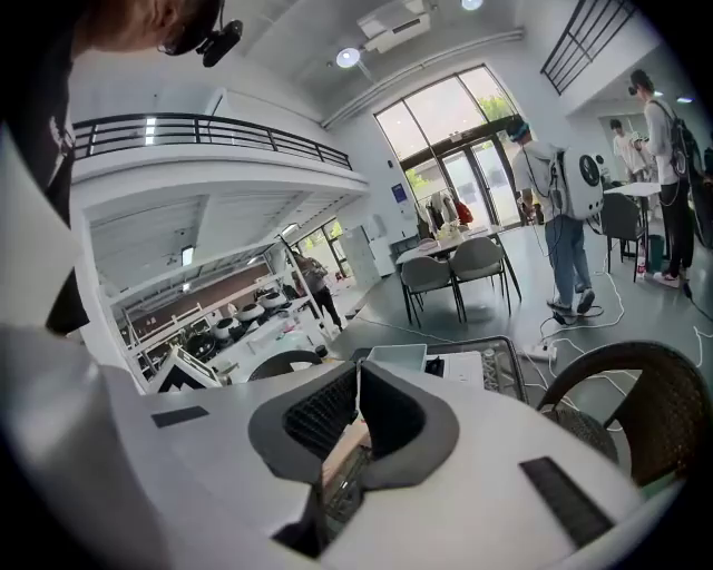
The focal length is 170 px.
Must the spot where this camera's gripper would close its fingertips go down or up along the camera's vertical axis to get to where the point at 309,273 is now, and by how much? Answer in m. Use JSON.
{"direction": "up", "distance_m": 0.155}

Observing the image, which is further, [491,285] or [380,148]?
[380,148]

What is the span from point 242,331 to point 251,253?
112.4 cm

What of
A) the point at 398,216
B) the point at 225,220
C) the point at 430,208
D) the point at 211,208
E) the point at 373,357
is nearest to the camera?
the point at 373,357

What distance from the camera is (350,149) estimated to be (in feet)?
14.10

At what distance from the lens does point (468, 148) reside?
10.227ft

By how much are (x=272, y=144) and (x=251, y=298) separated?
13.800 feet

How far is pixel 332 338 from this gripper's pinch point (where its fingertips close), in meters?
2.44

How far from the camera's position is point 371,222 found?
15.006ft

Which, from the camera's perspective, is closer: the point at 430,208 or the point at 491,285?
the point at 491,285

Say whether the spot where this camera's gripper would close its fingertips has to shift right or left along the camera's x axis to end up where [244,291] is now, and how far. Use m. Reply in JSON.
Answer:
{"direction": "left", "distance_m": 1.172}

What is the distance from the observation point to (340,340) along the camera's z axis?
7.558 ft

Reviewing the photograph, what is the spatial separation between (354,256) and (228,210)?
11.335ft

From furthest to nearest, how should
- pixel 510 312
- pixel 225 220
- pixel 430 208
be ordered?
pixel 430 208
pixel 225 220
pixel 510 312

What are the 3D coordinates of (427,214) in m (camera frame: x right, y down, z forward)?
(1.745, -1.659, 3.922)

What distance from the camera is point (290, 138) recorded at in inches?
113.72

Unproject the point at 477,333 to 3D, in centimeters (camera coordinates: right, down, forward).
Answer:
(106.9, 48.0, 129.0)

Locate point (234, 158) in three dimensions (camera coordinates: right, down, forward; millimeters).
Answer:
(-1486, -1463, 1495)

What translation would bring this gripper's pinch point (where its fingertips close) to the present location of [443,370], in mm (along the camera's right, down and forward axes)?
(219, 170, 255)

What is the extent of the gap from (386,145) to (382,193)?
4.450 ft

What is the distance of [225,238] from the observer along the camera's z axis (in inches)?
137.14

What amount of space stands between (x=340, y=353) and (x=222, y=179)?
248.3cm

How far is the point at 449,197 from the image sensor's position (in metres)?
3.55

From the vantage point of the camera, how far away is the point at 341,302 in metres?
4.61

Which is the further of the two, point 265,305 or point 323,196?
point 323,196

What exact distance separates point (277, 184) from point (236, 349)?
2.20 m

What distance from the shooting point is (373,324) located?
235.9 centimetres
